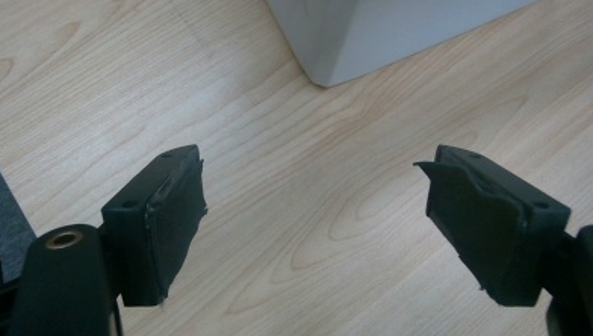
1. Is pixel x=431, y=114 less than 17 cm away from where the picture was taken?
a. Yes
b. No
b. No
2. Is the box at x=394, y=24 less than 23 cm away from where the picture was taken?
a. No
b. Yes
b. Yes
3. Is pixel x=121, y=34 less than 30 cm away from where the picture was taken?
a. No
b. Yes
b. Yes
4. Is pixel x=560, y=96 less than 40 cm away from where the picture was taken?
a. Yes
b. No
a. Yes
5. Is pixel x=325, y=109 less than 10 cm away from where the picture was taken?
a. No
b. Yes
a. No
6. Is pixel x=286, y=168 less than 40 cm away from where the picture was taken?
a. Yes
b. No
a. Yes
